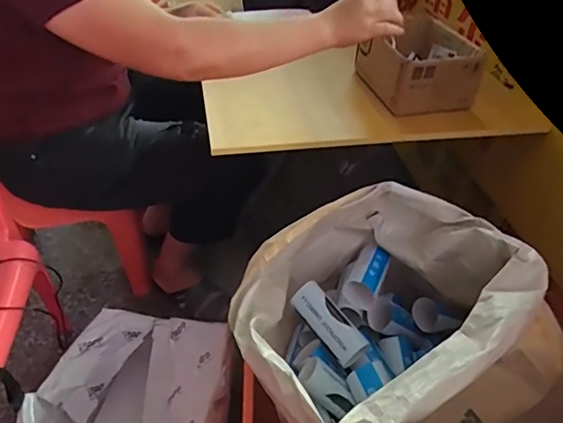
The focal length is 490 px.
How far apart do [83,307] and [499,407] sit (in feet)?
3.28

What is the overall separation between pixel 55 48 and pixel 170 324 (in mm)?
530

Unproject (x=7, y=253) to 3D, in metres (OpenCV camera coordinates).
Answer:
(-0.504, 0.078, 0.888)

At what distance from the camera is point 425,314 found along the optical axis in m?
0.77

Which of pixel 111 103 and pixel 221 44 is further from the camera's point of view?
pixel 111 103

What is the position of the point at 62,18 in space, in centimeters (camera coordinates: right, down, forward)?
(-33.8, -29.8, 75.0)

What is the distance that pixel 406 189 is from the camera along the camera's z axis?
0.72 meters

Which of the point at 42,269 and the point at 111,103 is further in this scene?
the point at 111,103

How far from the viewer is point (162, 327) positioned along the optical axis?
3.065ft

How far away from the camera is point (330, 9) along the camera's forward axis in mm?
832

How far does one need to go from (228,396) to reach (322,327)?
0.27m

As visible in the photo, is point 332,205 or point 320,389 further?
point 332,205

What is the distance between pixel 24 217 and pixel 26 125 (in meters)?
0.19

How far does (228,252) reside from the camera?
1141 mm

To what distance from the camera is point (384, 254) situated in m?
0.79

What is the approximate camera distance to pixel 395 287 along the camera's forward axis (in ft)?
2.90

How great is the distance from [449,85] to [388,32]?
0.15m

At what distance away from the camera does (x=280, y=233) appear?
2.300 ft

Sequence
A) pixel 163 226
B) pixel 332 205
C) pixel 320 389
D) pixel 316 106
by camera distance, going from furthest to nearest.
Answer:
1. pixel 163 226
2. pixel 316 106
3. pixel 332 205
4. pixel 320 389

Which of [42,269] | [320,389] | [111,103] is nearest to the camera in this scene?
[320,389]

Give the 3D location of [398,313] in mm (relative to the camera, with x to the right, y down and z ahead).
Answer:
(178, 156, 751)

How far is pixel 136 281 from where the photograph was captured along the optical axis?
1.33 meters

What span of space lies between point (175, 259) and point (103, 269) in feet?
1.23
